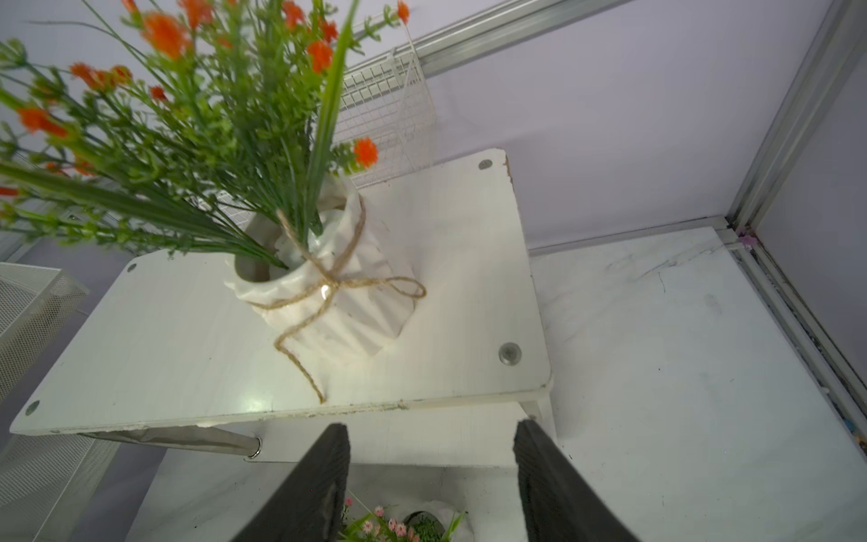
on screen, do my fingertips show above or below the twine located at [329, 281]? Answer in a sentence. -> The fingertips appear below the twine located at [329, 281] in the image.
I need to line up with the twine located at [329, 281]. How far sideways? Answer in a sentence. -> The sideways correction needed to align the end effector with the twine located at [329, 281] is 0.049 m left.
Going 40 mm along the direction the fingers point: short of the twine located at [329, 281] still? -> yes
